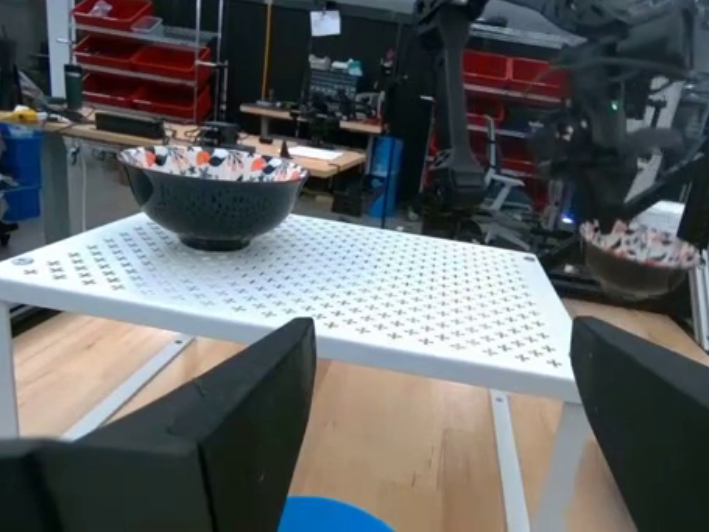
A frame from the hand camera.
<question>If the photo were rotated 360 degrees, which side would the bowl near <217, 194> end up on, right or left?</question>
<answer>Left</answer>
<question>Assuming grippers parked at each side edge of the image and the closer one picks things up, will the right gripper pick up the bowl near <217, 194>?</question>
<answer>No</answer>
